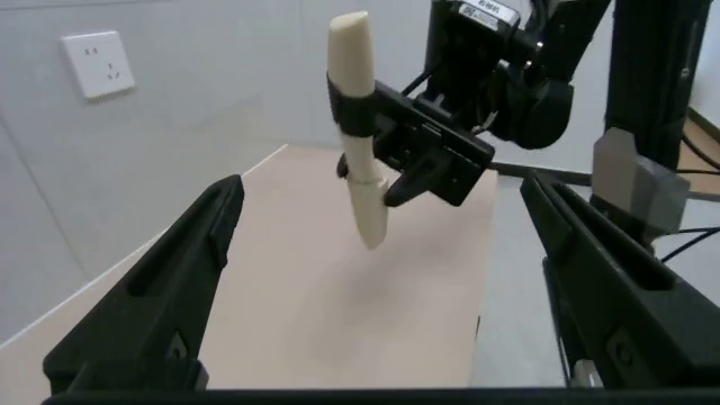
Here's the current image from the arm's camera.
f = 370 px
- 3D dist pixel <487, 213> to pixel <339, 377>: 449 millimetres
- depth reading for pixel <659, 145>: 375 millimetres
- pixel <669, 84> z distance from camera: 340 millimetres
